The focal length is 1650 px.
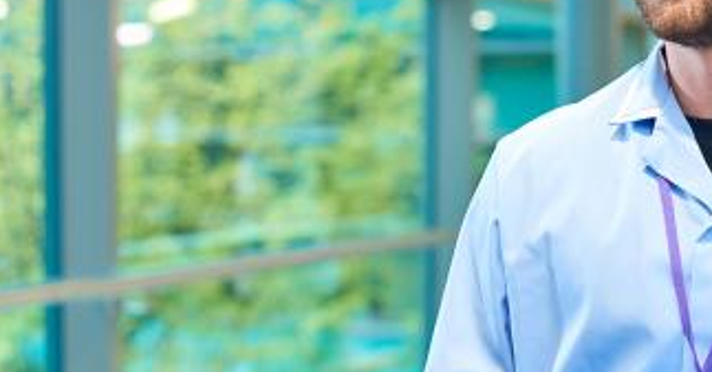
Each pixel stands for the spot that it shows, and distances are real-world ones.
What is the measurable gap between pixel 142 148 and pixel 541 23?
11.0 feet

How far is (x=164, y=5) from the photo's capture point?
17.3 feet

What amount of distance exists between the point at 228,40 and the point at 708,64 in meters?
3.97

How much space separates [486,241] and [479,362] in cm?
13

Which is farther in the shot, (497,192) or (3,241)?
(3,241)

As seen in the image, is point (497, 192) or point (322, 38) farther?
point (322, 38)

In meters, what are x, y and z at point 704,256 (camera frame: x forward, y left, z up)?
(1.71, -0.36, -0.07)

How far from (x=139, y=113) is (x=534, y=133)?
3454 mm

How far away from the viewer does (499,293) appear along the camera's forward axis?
1.83 meters

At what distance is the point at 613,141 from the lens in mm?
1830

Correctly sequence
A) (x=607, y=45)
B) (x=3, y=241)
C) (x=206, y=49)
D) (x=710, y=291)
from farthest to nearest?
(x=607, y=45)
(x=206, y=49)
(x=3, y=241)
(x=710, y=291)

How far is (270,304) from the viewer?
6.02m

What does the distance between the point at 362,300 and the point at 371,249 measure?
26cm

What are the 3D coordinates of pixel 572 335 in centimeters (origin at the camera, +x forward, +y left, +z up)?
(174, -23, -16)

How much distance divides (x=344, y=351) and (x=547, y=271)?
4922mm

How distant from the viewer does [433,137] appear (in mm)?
7313

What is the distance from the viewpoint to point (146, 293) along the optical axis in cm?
526

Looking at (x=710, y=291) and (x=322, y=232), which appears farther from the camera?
(x=322, y=232)

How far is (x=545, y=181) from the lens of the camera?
1.83 m

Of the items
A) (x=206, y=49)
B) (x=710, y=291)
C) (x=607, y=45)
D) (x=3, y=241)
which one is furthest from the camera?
(x=607, y=45)

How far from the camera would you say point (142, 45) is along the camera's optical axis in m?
5.21

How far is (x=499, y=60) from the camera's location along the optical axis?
7.76m

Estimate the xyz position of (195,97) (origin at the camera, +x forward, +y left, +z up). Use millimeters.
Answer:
(5489, 538, 295)
